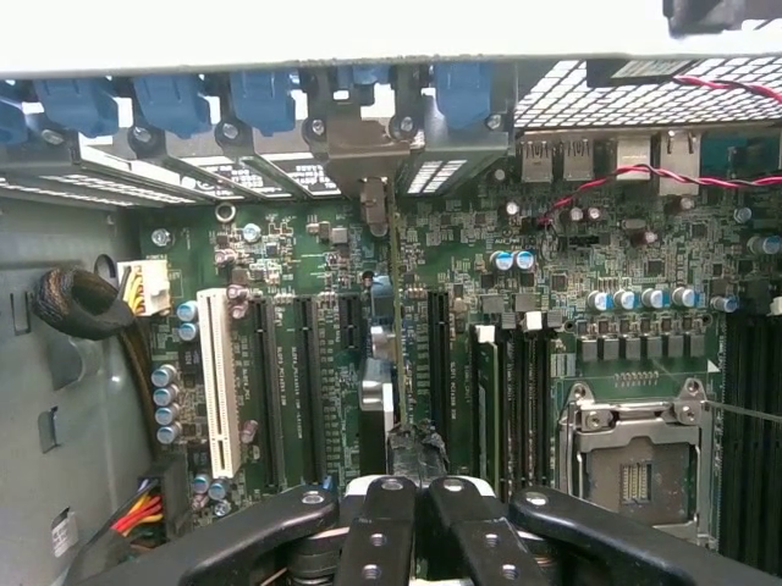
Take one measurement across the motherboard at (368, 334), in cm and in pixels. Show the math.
Physical size ≈ 27.4 cm
Endpoints: (152, 325), (724, 350)
Size in the image = sqrt((724 - 152)^2 + (350 - 325)^2) = 573 px
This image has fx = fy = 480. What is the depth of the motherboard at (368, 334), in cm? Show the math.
Depth = focal length * physical size / size in the image = 480 * 27.4 / 573 = 23.0 cm
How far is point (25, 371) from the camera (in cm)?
15.8
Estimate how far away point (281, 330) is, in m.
0.226
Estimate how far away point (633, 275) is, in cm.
22.6
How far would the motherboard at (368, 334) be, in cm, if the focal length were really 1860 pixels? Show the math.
Depth = focal length * physical size / size in the image = 1860 * 27.4 / 573 = 88.9 cm
